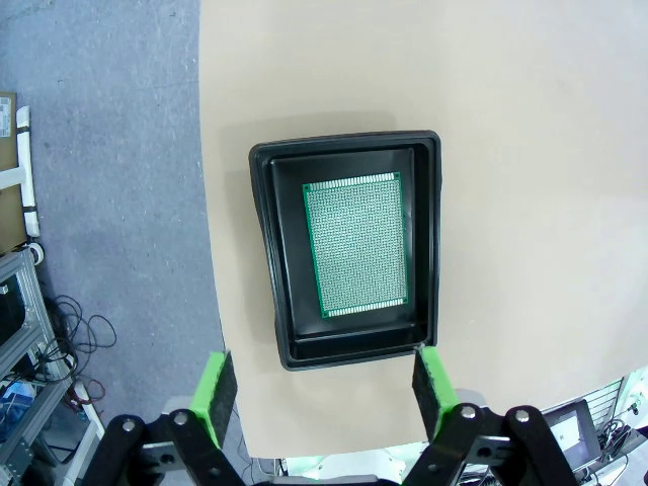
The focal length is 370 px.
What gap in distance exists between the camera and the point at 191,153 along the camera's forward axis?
1.08m

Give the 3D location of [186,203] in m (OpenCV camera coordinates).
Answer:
(-0.448, -0.146, 1.126)

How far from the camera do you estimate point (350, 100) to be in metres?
0.27

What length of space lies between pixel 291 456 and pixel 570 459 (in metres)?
0.61

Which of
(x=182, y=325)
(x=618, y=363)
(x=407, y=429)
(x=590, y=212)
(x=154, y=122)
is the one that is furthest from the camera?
(x=182, y=325)

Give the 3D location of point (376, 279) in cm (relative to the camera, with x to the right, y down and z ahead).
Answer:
(4.5, 2.8, 31.1)

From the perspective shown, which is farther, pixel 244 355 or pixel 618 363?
pixel 618 363

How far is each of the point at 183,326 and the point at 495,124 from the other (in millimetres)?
1258

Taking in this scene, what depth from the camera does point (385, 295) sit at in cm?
31.7

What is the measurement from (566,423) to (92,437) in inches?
72.57

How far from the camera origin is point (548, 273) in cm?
33.7

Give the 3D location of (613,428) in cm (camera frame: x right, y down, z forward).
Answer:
(76.0, 47.7, 64.9)

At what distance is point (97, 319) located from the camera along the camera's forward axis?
1.22 m

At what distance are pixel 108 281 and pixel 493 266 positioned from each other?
128.3 cm

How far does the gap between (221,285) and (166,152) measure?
0.93 metres

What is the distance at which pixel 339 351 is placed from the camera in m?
0.31

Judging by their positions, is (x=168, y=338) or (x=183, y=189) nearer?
(x=183, y=189)

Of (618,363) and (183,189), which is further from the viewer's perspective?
(183,189)

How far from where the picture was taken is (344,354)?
0.996 feet

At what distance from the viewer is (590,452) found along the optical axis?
538 mm

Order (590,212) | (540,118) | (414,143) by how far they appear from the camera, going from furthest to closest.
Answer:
(590,212) → (540,118) → (414,143)

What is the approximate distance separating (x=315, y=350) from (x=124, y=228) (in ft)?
3.52

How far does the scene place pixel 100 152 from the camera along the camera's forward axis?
1033mm
